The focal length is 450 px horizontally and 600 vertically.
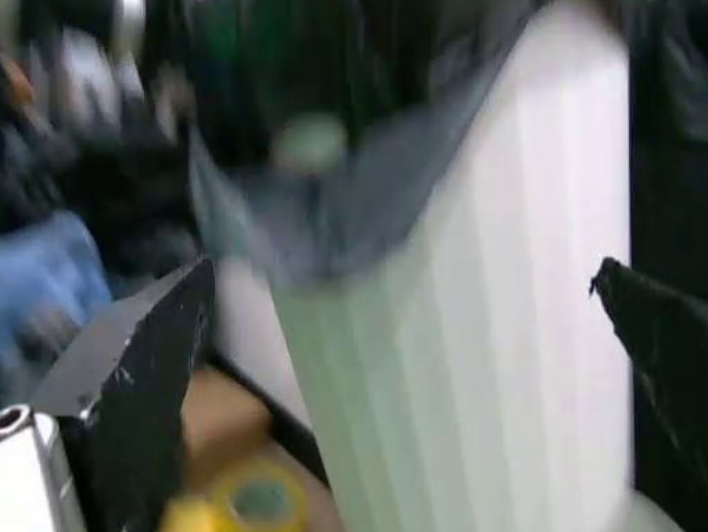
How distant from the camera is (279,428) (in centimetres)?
78.0

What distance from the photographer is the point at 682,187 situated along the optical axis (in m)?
0.370

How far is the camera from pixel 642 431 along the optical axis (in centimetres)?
39.4

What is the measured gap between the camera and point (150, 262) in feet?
2.736

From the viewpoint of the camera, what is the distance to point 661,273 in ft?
1.251

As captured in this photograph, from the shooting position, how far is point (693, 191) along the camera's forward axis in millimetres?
366

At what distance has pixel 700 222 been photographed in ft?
1.189

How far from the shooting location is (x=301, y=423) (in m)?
0.741
